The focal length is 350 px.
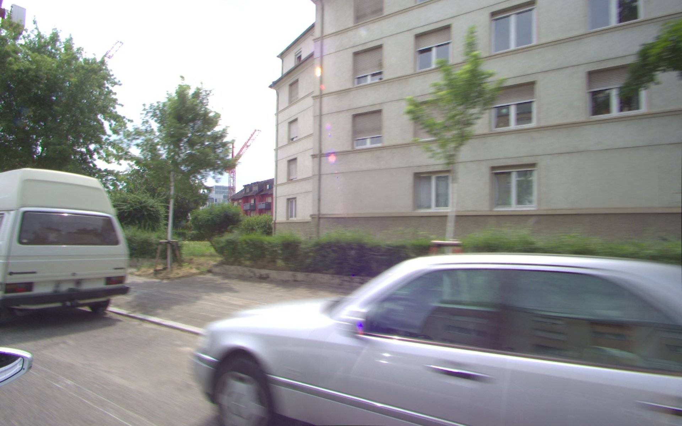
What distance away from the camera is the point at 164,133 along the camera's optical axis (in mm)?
9900

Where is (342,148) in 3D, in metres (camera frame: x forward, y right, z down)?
(17.44, 0.05, -3.42)

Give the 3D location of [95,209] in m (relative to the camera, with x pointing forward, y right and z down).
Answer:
(6.27, -4.42, -0.17)

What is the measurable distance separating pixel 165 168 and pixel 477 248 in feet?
32.1

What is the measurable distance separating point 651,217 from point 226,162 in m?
13.7

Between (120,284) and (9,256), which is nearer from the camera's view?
(9,256)

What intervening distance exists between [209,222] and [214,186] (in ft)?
13.9

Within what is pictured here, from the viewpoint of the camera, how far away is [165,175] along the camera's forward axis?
38.5 ft

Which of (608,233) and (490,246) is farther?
(608,233)

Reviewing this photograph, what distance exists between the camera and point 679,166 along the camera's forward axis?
10.9m

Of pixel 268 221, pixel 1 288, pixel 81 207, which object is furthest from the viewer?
pixel 268 221

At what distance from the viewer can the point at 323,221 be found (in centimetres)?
1788

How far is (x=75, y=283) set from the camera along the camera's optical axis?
5.73m

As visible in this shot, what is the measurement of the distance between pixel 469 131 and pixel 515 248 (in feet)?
7.79

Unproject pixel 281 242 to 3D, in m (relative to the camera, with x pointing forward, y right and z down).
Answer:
(10.01, -1.71, 0.64)

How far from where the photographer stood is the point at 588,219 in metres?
12.1

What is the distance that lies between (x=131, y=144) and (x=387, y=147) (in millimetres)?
10176

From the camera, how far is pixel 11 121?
14.7 meters

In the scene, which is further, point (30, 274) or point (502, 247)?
point (502, 247)

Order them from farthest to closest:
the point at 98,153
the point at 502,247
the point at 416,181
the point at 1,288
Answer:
the point at 98,153 > the point at 416,181 > the point at 502,247 > the point at 1,288

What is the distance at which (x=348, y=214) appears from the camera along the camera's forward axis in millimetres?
17070

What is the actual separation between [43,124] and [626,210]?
2353 centimetres

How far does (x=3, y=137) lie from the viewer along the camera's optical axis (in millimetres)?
15237
